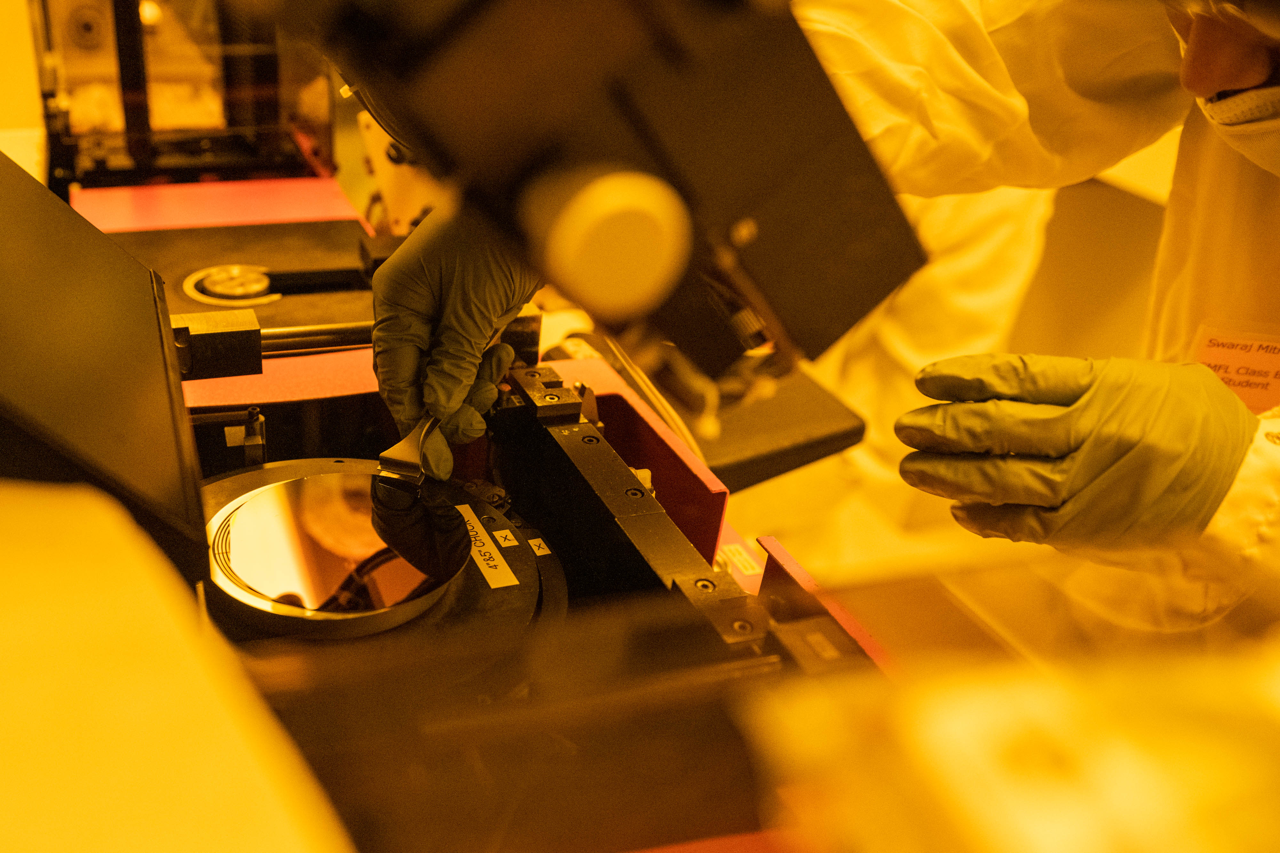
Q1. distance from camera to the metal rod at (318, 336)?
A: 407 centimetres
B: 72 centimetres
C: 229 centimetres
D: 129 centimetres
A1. B: 72 centimetres

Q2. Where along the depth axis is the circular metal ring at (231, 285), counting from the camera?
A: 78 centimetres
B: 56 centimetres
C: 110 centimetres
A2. A: 78 centimetres

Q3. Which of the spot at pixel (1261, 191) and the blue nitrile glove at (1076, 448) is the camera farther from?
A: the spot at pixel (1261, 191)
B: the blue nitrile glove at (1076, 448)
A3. A: the spot at pixel (1261, 191)

